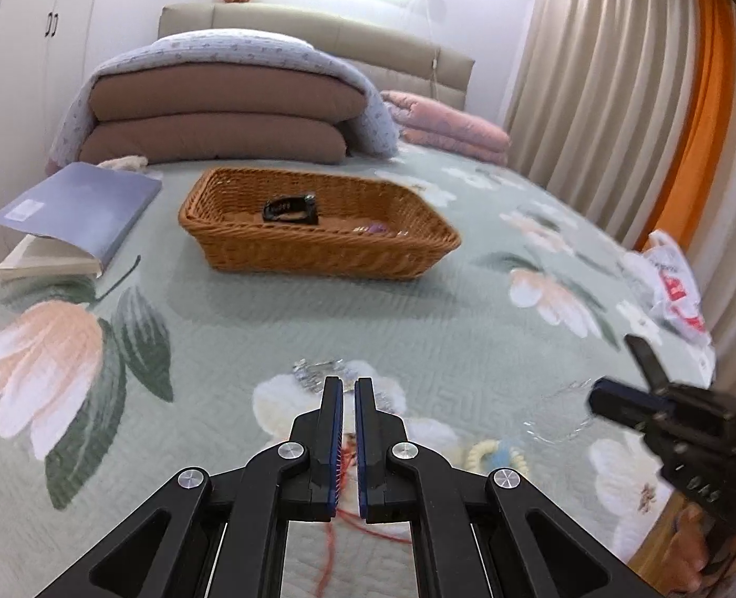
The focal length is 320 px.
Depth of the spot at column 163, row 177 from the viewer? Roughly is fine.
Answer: Around 47 centimetres
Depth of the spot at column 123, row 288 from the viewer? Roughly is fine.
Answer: Around 25 centimetres
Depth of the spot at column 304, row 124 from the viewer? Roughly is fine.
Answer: Around 64 centimetres
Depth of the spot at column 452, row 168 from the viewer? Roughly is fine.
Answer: Around 103 centimetres
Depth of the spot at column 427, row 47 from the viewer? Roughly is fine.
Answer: Around 149 centimetres
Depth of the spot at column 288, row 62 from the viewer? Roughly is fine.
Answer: Around 54 centimetres
